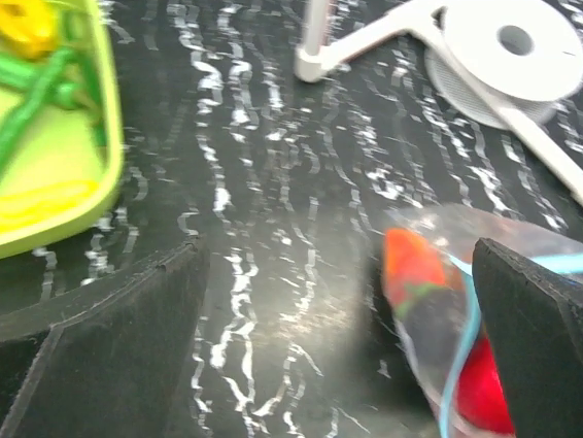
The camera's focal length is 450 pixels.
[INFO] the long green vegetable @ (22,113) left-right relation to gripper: Left.
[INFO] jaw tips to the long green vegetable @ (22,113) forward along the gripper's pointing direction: 26.5 centimetres.
